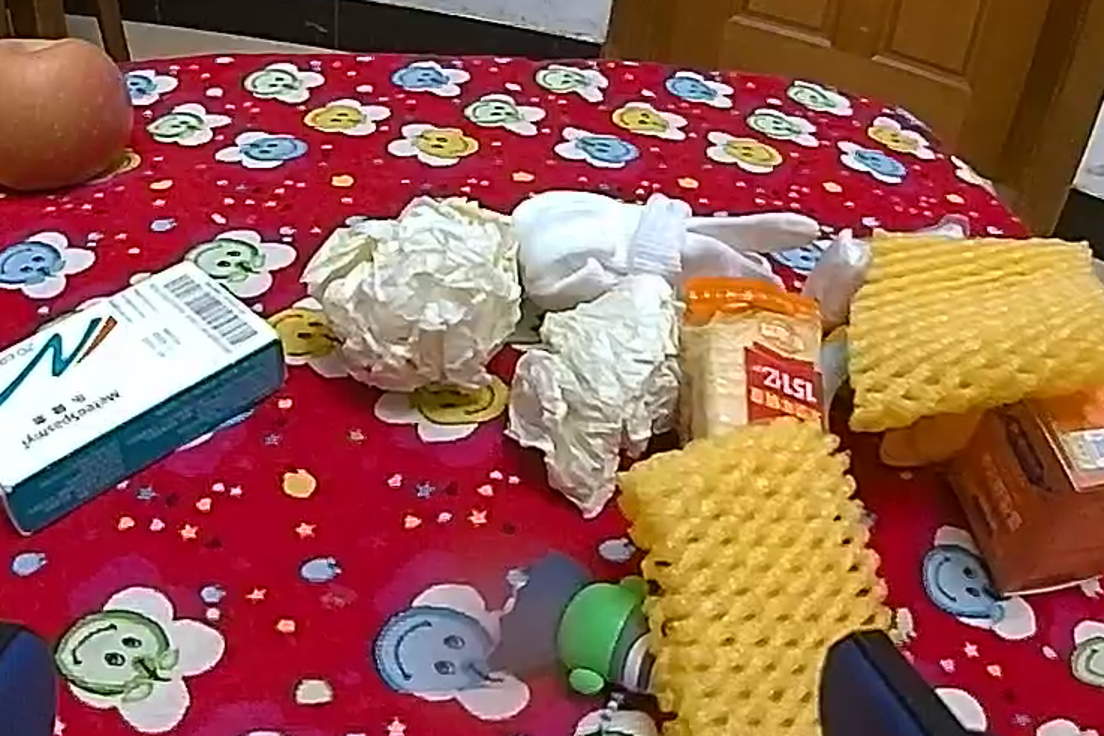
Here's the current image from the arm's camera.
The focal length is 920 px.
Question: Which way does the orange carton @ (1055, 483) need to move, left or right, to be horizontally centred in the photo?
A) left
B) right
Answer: A) left

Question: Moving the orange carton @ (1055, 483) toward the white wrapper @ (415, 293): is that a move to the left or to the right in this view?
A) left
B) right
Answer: A) left

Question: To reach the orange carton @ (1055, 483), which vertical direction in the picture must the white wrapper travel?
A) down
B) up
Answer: A) down

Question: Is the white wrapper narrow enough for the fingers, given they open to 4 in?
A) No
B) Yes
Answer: B) Yes

